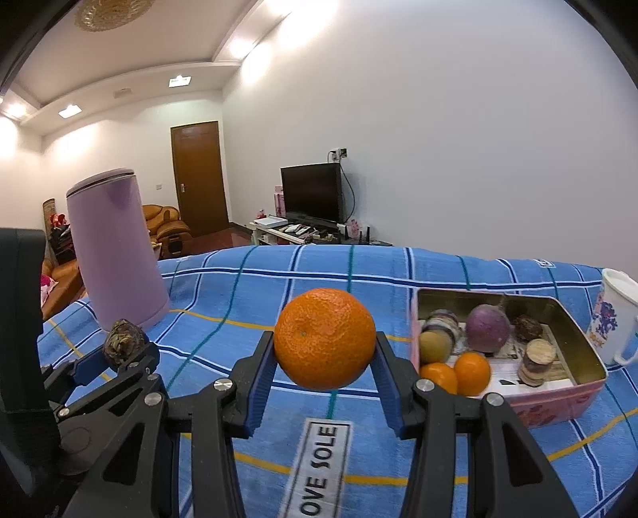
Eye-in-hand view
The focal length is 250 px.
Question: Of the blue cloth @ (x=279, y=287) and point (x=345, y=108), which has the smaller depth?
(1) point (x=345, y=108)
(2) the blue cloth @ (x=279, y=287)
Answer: (2)

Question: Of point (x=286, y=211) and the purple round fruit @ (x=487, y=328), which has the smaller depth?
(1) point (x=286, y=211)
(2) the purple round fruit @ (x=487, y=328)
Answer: (2)

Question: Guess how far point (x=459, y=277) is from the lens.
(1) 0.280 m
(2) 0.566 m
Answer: (1)

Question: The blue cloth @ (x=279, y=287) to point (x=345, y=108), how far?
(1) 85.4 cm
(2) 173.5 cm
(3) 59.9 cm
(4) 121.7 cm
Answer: (2)

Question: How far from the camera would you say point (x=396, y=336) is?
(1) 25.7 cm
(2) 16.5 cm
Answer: (1)

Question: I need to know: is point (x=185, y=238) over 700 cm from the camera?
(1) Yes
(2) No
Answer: (2)

